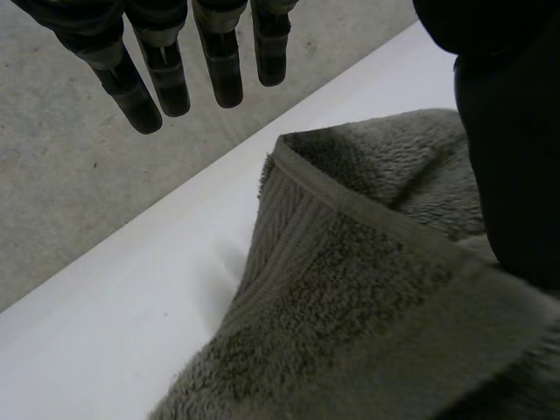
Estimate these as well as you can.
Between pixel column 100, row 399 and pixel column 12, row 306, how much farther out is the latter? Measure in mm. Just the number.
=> 258
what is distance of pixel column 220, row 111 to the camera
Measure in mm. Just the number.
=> 580
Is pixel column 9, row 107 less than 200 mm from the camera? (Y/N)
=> N
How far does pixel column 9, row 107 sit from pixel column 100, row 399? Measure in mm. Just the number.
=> 420
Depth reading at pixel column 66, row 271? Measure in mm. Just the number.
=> 506
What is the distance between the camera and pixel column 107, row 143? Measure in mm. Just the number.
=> 516
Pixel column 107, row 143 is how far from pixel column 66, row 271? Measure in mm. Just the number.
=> 200
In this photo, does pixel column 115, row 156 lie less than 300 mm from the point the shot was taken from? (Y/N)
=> N
